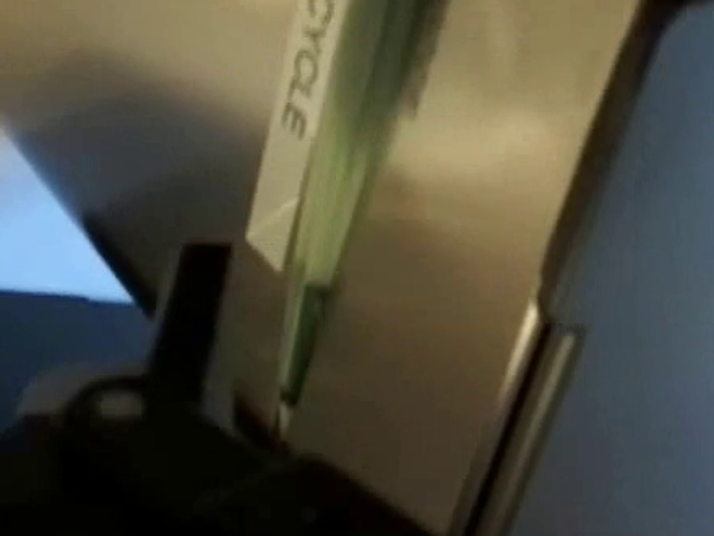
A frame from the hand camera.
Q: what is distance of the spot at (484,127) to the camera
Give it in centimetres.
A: 16.9 cm from the camera.
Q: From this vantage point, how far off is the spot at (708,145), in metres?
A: It's about 0.159 m away.
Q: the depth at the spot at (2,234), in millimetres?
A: About 374 mm.
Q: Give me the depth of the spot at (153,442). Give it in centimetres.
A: Around 11.0 cm.
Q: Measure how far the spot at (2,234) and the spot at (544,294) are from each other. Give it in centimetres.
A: Roughly 25.1 cm.
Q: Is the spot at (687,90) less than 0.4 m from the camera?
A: Yes
